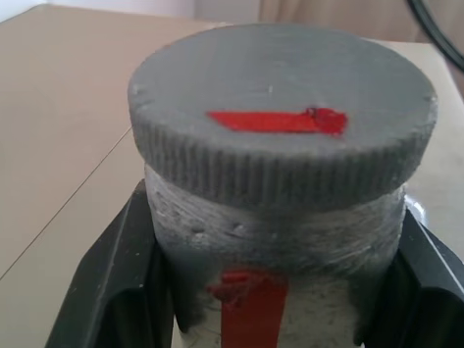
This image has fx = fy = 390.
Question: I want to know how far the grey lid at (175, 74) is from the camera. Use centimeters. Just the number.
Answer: 6.3

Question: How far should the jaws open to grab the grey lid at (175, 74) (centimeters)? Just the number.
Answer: 4.4

